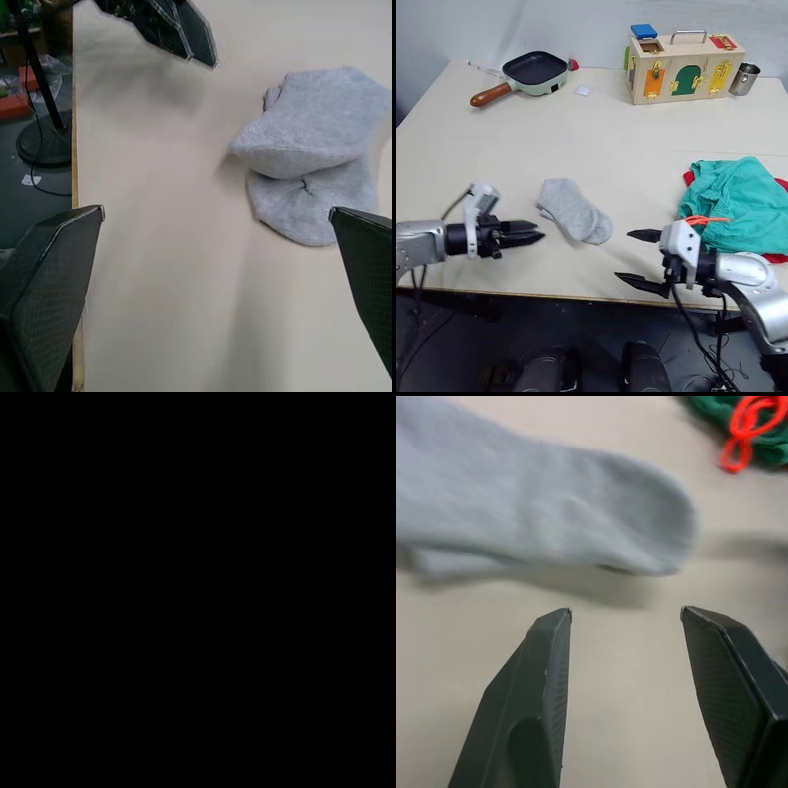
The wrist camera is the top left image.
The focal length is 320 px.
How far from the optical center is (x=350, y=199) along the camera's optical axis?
0.634 feet

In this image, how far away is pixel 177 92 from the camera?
288 mm

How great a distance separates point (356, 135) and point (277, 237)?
92mm

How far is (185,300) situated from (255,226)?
0.191ft

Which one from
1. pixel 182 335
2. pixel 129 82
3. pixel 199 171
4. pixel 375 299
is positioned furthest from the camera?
pixel 129 82

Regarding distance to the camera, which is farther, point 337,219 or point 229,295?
point 229,295

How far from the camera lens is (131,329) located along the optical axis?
148 millimetres

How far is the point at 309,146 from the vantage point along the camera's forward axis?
188 millimetres

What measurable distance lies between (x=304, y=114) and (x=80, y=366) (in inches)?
7.85

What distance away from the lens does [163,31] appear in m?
0.232

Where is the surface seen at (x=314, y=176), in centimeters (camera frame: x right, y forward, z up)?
(7.6, 20.5, 1.2)

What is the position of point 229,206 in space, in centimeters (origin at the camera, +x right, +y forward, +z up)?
(2.0, 19.5, -0.7)

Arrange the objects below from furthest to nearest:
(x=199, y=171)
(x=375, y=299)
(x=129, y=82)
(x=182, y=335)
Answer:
(x=129, y=82) > (x=199, y=171) > (x=182, y=335) > (x=375, y=299)

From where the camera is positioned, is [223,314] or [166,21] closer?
[223,314]

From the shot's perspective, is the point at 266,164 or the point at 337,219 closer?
the point at 337,219

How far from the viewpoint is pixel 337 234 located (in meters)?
0.102

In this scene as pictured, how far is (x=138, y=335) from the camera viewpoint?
5.75 inches

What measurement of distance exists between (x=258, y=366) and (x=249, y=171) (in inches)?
4.70

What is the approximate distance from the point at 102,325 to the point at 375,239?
0.123 meters

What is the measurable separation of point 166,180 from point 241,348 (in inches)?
4.47

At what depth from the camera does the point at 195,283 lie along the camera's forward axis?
0.532 feet

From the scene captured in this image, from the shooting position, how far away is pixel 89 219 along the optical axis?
93 millimetres

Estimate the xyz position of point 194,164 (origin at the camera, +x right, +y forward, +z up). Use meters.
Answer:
(-0.001, 0.223, 0.022)
